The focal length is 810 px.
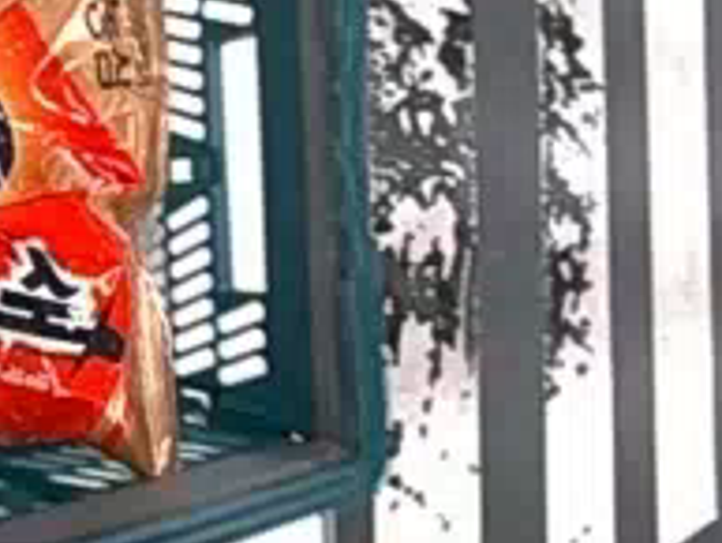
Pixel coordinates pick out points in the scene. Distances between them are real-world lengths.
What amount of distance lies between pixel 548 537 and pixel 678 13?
75.00 inches

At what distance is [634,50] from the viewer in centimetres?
273.8

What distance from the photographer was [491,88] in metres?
2.062

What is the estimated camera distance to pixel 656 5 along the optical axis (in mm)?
2883

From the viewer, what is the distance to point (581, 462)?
2443mm

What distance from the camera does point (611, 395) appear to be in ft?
8.536

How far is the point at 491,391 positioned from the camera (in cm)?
206.9

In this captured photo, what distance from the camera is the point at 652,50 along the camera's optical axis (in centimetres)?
286.2

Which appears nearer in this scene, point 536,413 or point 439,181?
point 439,181

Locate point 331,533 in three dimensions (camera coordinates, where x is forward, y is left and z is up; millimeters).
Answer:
(1621, 66, -508)

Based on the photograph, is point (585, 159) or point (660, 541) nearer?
point (585, 159)

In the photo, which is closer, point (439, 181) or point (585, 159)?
point (439, 181)

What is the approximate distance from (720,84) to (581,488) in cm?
182.1

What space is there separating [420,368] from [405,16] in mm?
775

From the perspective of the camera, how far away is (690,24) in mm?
3127

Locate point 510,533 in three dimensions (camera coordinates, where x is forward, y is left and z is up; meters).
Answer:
(2.143, -0.359, -0.650)

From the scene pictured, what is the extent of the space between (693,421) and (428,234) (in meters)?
1.729

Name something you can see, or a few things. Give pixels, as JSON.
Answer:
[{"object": "red snack bag", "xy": [39, 312]}]
